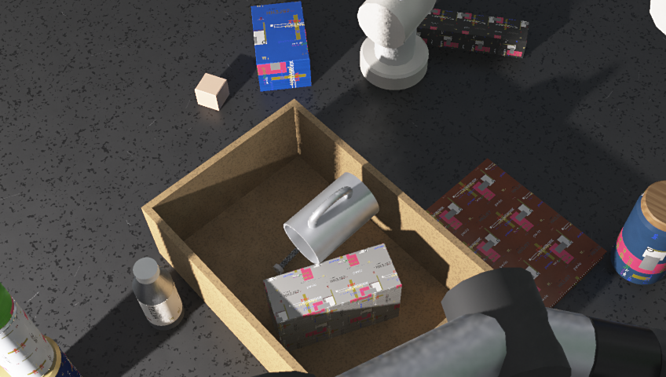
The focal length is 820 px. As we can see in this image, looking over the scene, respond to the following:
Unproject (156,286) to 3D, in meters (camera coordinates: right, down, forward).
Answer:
(-0.215, 0.119, 1.002)

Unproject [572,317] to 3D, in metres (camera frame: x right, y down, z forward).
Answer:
(0.212, 0.114, 0.724)

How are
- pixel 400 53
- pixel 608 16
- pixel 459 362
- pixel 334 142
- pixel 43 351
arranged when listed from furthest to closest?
pixel 608 16, pixel 400 53, pixel 334 142, pixel 43 351, pixel 459 362

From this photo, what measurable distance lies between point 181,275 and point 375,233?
0.28 metres

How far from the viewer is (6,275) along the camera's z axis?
44.69 inches

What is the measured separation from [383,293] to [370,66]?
0.42 m

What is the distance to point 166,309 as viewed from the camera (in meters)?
1.04

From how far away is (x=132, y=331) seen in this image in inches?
42.70

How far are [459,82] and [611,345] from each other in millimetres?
669

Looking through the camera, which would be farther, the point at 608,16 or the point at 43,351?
the point at 608,16

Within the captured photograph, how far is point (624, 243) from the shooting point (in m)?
1.07

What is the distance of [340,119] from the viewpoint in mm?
1271

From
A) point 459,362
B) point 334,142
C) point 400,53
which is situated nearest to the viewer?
point 459,362

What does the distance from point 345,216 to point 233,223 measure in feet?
0.74

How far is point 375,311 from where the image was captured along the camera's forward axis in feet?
3.43

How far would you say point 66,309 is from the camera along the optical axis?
110.4 cm

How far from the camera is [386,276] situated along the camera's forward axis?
1011 millimetres

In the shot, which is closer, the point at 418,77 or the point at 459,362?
the point at 459,362

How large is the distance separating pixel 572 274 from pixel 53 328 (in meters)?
0.70

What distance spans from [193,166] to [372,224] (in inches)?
11.23

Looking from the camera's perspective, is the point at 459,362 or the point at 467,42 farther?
the point at 467,42

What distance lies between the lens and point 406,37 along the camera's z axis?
119.5 centimetres

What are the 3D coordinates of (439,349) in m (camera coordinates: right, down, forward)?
(0.084, 0.128, 0.649)
